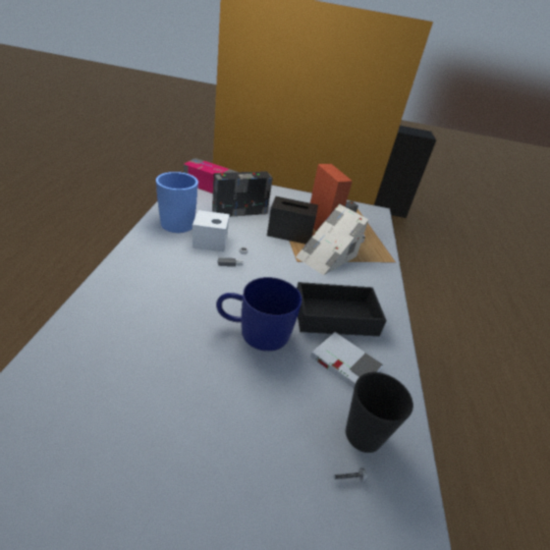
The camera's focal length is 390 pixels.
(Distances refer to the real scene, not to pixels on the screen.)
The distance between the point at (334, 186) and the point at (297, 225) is 117 mm.
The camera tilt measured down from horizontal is 37°.
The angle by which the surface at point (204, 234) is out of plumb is 0°.
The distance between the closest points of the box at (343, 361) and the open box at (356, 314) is 7 mm.
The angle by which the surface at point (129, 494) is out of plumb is 90°.
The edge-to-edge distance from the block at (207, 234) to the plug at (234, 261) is 36 mm.
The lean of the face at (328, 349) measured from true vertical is 90°.
